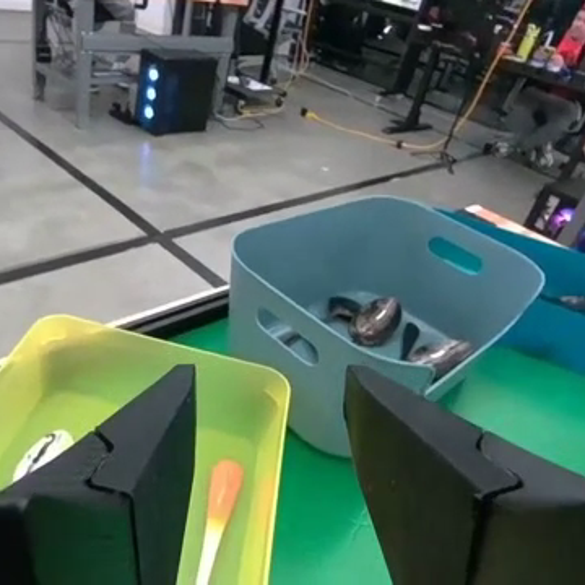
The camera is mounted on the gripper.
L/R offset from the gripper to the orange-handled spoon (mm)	9 left
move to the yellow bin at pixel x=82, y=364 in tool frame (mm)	117 left / 127 down / 258 forward
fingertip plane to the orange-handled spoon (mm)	204
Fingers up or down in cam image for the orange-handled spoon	down
